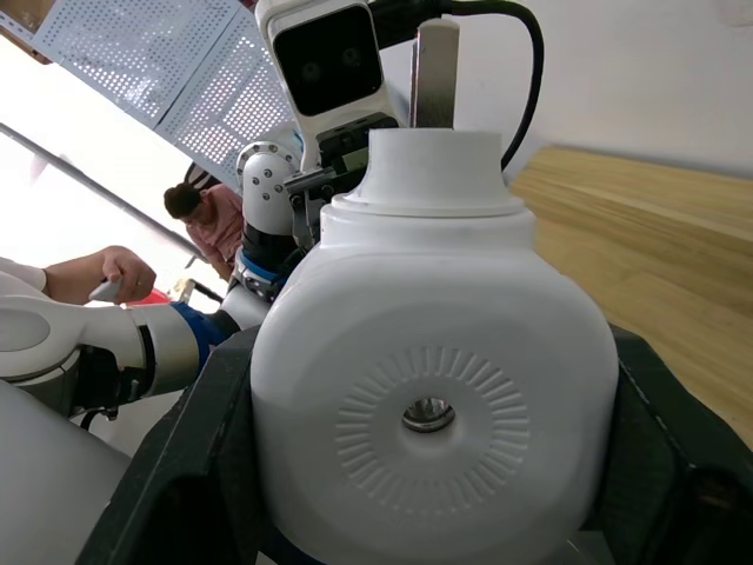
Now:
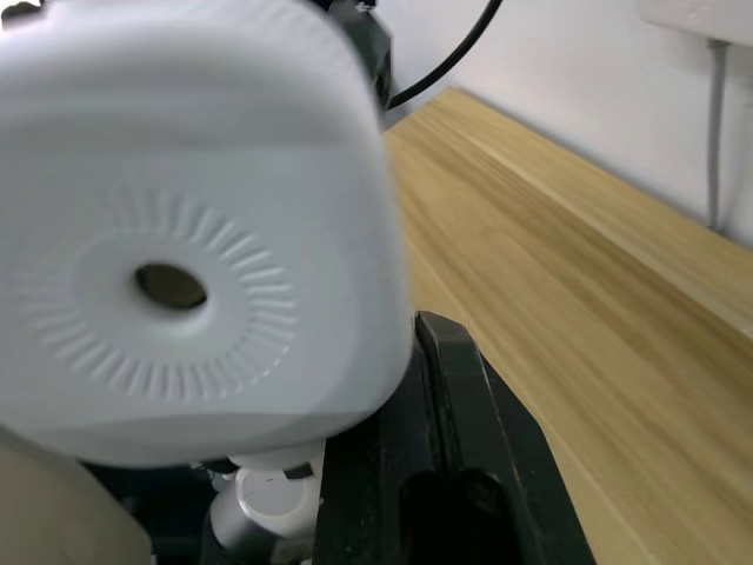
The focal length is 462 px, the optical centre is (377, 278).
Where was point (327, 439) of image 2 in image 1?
on the gripper
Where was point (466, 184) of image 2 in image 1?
[588, 233]
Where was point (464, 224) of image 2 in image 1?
[597, 274]
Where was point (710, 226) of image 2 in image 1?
out of view
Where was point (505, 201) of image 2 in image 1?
[635, 239]
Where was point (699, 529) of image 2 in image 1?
out of view
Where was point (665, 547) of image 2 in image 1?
out of view
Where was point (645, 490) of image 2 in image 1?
out of view
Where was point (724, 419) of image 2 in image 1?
out of view
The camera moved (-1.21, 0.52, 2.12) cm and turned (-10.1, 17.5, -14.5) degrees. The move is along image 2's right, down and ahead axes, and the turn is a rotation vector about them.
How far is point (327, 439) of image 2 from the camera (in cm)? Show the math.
Same point in image 1: it moves with the camera, so can't triangulate
Estimated depth ≈ 6.5 cm
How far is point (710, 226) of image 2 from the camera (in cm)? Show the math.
Same point in image 1: out of view, so can't triangulate
Estimated depth ≈ 39.7 cm
